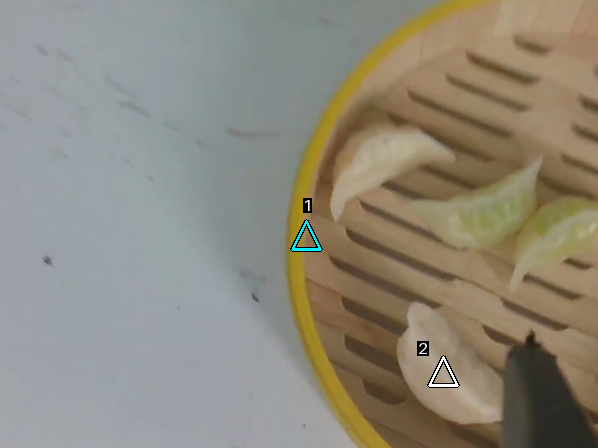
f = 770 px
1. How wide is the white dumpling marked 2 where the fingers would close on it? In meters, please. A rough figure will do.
The white dumpling marked 2: about 0.03 m.
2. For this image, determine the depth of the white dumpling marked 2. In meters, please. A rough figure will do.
0.31 m.
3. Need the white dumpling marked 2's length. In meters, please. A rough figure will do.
Somewhere around 0.05 m.
